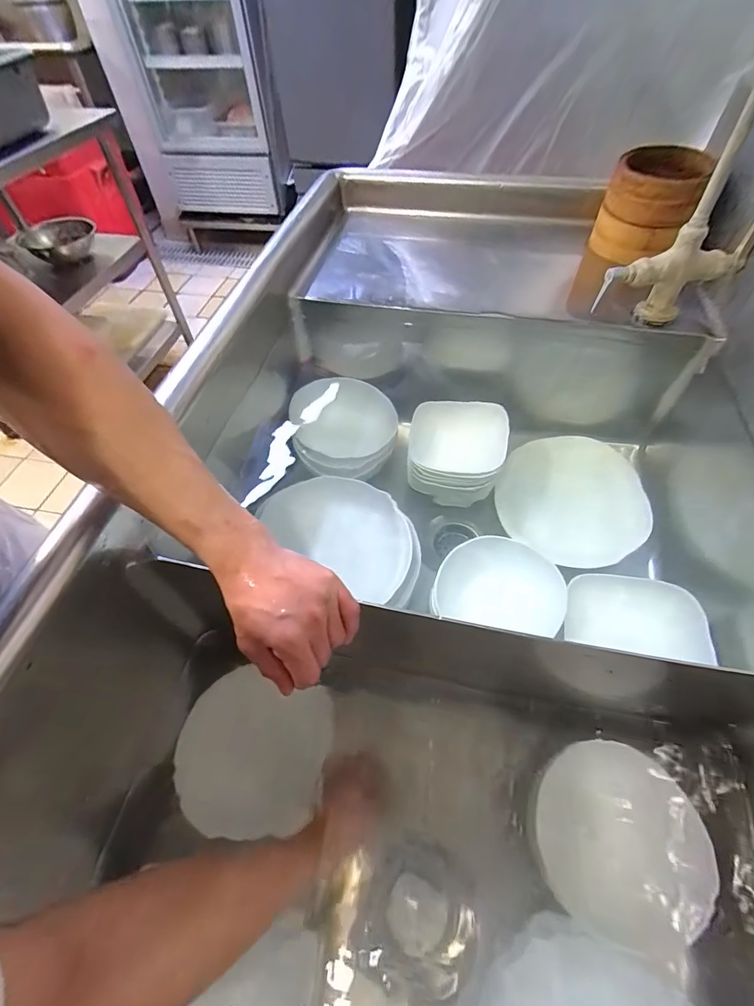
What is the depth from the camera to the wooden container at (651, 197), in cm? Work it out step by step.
Edges: (676, 145), (618, 265)
Physical span across the line of sight ≈ 20.7 cm
Apparent span = √((676 - 618)² + (265 - 145)²) = 133 px
Focal length ≈ 420 px
Depth = focal length × physical span / apparent span = 420 × 20.7 / 133 = 65.4 cm
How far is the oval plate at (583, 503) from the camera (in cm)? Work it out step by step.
Edges: (494, 502), (650, 502)
Physical span across the line of sight ≈ 23.9 cm
Apparent span = 650 - 494 = 156 px
Depth = focal length × physical span / apparent span = 420 × 23.9 / 156 = 64.3 cm
